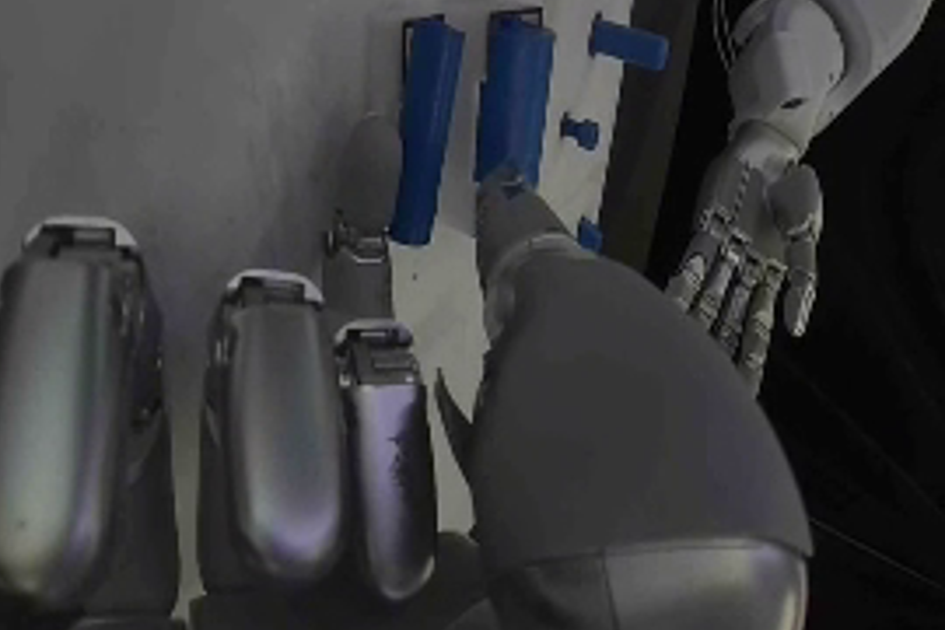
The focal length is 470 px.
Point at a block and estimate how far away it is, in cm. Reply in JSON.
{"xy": [512, 110], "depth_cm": 15.9}
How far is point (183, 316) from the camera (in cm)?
11.0
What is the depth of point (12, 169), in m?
0.07
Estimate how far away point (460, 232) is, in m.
0.20
